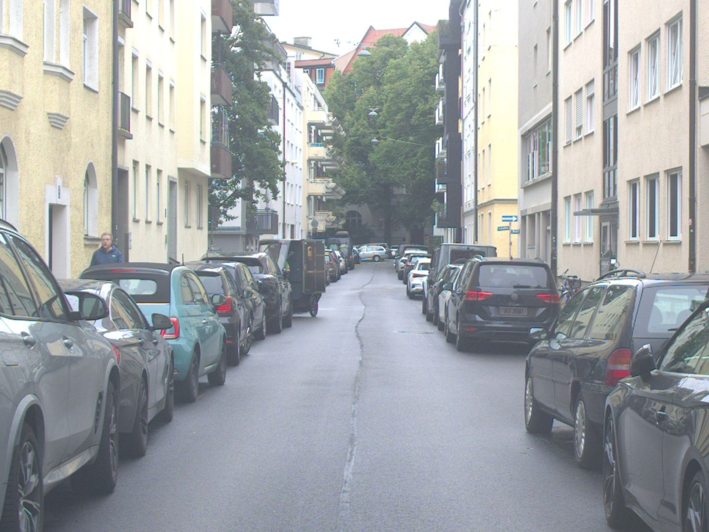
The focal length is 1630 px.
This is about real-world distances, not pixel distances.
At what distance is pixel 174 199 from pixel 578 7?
42.4ft

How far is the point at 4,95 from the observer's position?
25.8m

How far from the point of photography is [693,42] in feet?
100

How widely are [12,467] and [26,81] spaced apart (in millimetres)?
20180

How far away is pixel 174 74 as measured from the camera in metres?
46.4

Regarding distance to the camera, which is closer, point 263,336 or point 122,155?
point 263,336

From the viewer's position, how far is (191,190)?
168 feet

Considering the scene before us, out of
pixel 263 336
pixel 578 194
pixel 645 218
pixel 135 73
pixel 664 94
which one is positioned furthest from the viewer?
pixel 578 194

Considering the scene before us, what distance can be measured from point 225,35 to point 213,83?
391cm

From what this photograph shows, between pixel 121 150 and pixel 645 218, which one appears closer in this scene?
pixel 645 218

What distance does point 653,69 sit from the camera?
34.9 metres

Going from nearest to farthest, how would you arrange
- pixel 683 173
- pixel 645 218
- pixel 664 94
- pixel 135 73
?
pixel 683 173, pixel 664 94, pixel 645 218, pixel 135 73

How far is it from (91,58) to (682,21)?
39.1 ft

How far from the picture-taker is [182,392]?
50.2ft

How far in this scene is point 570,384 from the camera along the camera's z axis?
1284cm

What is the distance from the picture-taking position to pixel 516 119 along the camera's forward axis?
249 ft

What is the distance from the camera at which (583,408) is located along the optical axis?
12.3 metres

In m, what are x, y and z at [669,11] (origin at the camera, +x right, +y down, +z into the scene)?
(6.16, -4.95, 31.85)

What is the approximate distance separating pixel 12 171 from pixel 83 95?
5816 millimetres

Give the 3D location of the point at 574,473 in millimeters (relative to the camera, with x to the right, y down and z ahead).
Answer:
(1600, 1501, 11837)

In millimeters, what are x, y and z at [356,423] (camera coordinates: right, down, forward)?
(16, 1488, 15496)

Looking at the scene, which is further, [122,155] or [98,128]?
[122,155]

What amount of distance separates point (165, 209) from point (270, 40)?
20858mm
